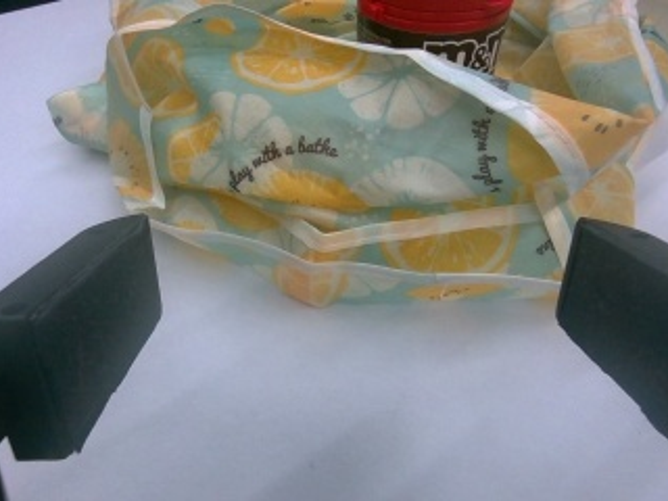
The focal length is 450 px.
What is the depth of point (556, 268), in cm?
16.4
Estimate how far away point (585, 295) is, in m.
0.085
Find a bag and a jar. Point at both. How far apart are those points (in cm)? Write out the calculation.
Bag: pixel (366, 178), depth ≈ 14.5 cm
Jar: pixel (433, 26), depth ≈ 17.2 cm
Offset across the image ≈ 6.8 cm
Depth offset = 17.2 - 14.5 = 2.7 cm
Straight-line distance = √(offset across the image² + depth offset²) = √(6.8² + 2.7²) = 7.3 cm
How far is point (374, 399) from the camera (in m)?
0.140
